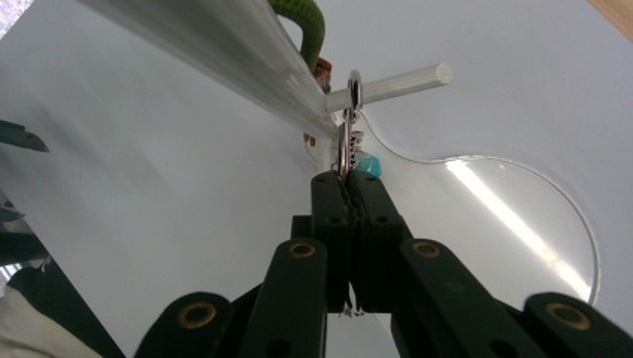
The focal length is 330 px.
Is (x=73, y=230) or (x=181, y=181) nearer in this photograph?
(x=181, y=181)

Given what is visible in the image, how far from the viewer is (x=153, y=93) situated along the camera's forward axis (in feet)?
0.997

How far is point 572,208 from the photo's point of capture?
24.0 cm

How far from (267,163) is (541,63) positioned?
0.746 feet

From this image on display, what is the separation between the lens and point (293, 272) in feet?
0.210

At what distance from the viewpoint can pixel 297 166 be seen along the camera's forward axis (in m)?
0.280

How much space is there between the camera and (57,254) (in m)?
0.331

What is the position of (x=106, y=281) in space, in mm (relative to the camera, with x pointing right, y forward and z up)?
(-209, 321, -102)

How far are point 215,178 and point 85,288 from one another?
184 mm

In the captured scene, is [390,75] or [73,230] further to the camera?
[73,230]

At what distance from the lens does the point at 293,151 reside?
0.919 feet

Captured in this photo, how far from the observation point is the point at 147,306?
31.3 centimetres

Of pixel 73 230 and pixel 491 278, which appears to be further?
pixel 73 230

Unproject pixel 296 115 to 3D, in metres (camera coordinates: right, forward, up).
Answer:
(-0.006, 0.104, 0.020)

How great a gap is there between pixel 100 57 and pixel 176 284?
0.232m

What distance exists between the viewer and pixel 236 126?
28.9cm

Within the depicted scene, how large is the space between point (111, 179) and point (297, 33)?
0.227 meters
